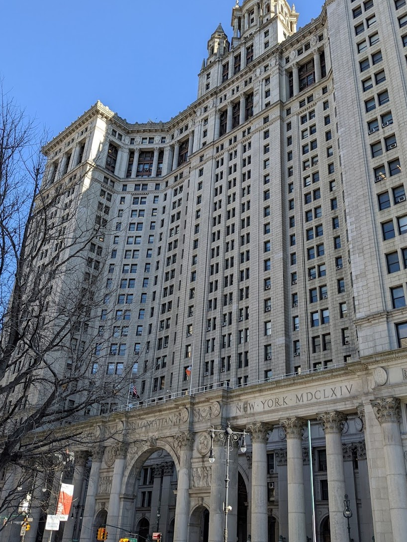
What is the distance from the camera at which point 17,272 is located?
58.9 ft

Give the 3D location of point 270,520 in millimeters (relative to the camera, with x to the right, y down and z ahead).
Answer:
(8144, 30272, 61854)

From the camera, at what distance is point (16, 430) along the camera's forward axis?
17.7 metres

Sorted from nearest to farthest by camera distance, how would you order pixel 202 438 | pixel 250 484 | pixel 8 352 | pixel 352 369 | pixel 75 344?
pixel 8 352, pixel 75 344, pixel 352 369, pixel 202 438, pixel 250 484

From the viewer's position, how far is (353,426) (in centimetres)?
5621

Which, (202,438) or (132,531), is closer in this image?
(202,438)

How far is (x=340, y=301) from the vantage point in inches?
2324

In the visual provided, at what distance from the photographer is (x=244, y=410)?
152 feet

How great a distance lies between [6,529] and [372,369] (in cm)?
5485

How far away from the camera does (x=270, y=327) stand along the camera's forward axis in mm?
64343

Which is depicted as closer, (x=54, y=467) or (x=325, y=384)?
(x=54, y=467)

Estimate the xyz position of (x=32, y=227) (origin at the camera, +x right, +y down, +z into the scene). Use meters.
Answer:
(-6.87, -1.76, 20.49)

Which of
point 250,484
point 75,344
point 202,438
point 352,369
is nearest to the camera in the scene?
point 75,344

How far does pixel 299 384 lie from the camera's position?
4278cm

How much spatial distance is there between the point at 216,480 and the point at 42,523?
4112cm

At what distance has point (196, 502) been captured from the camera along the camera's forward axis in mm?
47681

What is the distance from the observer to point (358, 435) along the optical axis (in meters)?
55.3

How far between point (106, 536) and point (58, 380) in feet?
121

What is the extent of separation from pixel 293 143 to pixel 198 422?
44538 millimetres

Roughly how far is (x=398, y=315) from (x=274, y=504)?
105 ft

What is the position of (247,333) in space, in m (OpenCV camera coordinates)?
(5.82, 8.29, 67.35)

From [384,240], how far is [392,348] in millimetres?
9886
